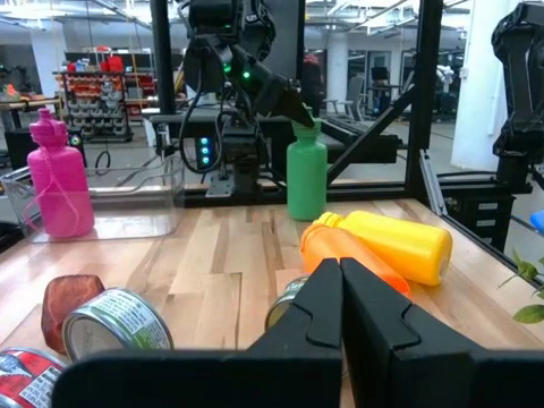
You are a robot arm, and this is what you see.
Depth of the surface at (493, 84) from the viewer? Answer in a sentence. Looking through the camera, the surface at (493, 84) is about 3252 mm away.
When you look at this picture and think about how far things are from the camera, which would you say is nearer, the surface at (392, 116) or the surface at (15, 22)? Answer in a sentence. Comparing the surface at (392, 116) and the surface at (15, 22), the smaller distance from the camera belongs to the surface at (392, 116).
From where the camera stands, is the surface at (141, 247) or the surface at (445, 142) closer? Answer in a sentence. Between the surface at (141, 247) and the surface at (445, 142), the one more in the foreground is the surface at (141, 247).
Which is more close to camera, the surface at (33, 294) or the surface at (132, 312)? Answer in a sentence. Between the surface at (132, 312) and the surface at (33, 294), the nearer to the camera turns out to be the surface at (132, 312).
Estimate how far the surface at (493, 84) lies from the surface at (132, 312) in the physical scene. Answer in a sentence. A straight line from the surface at (132, 312) to the surface at (493, 84) would be 3878 mm long.
